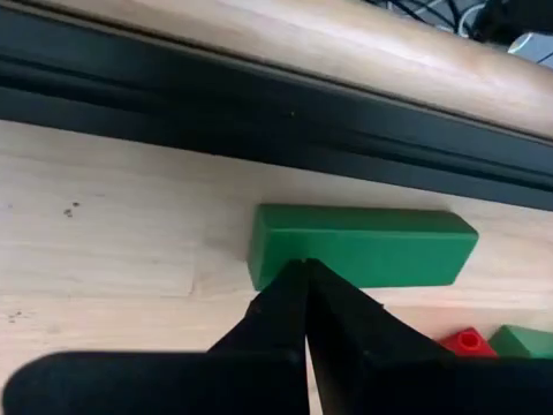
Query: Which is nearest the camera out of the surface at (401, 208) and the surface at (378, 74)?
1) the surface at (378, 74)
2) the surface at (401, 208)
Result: 1) the surface at (378, 74)
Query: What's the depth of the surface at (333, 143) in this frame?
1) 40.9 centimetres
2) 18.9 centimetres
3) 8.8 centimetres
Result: 3) 8.8 centimetres
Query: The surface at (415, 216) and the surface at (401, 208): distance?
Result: 0.5 centimetres
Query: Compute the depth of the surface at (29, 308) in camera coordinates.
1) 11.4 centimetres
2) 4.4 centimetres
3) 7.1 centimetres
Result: 1) 11.4 centimetres
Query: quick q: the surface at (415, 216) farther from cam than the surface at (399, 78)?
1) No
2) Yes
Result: 2) Yes
